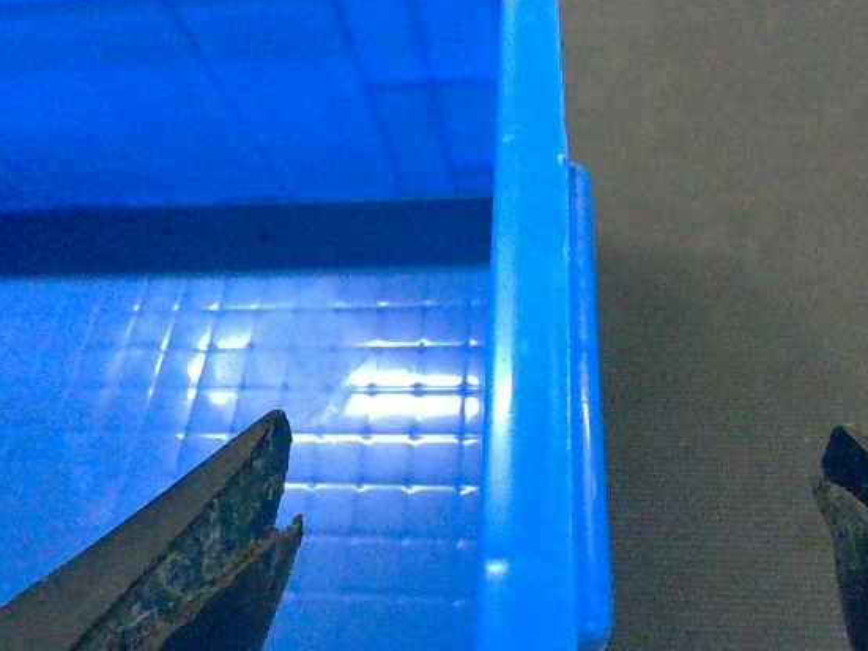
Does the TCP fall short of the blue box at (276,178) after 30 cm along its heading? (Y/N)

N

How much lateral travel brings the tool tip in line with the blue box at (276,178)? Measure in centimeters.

left by 12.4 cm

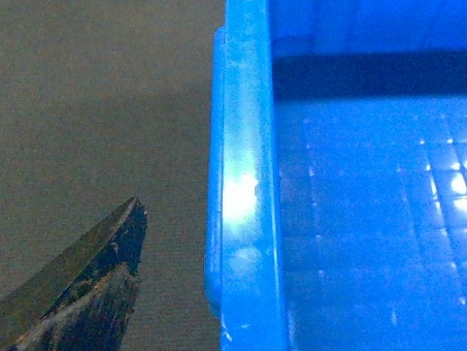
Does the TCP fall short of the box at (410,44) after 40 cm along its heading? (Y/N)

N

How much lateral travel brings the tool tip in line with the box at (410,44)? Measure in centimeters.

right by 9.6 cm

